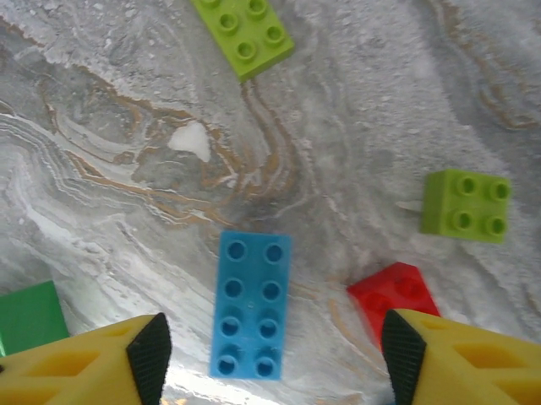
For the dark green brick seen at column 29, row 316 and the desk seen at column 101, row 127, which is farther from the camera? the desk
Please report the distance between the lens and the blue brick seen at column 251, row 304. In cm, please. around 14.3 cm
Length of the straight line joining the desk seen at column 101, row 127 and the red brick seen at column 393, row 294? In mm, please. around 159 mm
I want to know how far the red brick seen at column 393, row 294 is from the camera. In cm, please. around 14.8 cm
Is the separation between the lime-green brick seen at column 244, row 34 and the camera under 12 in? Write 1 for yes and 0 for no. 1
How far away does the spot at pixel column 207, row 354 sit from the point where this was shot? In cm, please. around 15.9 cm
